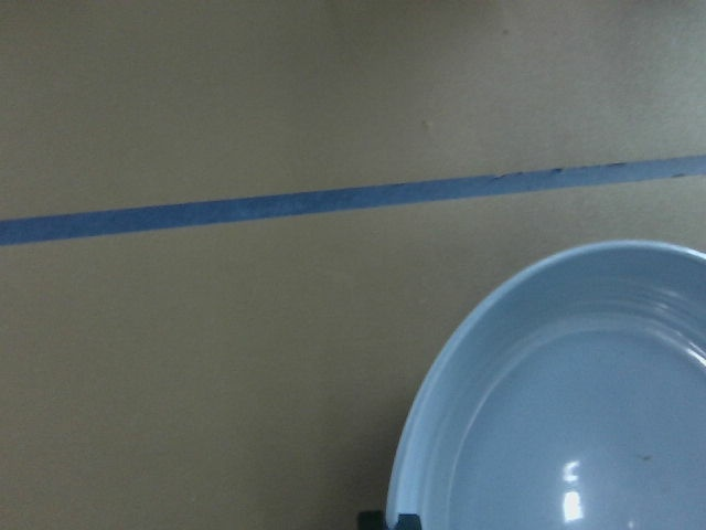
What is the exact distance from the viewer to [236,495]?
17.3 cm

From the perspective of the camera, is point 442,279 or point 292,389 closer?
point 292,389

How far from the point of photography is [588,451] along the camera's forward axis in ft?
0.638

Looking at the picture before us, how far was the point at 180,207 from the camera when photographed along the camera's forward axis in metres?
0.198

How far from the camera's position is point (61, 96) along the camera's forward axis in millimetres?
203

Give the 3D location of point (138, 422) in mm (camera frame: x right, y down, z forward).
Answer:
(-73, 53, 175)

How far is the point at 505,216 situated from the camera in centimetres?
22.1

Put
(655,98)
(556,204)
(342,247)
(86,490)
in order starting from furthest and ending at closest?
(655,98) → (556,204) → (342,247) → (86,490)

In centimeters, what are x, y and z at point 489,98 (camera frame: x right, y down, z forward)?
(6.3, -7.8, 23.7)

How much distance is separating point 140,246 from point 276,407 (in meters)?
0.078

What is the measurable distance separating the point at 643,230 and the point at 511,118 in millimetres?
78

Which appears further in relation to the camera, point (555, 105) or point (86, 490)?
point (555, 105)

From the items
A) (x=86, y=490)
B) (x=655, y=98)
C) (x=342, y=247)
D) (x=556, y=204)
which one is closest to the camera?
(x=86, y=490)

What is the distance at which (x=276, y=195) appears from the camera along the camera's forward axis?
20.6 centimetres

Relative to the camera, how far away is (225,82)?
0.711 ft

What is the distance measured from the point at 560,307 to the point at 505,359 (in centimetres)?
2.9

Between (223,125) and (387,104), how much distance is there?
0.235ft

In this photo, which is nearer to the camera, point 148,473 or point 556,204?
point 148,473

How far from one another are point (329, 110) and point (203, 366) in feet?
0.385

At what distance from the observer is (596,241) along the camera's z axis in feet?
0.738

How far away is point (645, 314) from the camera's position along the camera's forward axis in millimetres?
201

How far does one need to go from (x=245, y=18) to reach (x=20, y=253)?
0.442 ft

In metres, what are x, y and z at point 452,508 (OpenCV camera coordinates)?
(0.035, 0.084, 0.180)
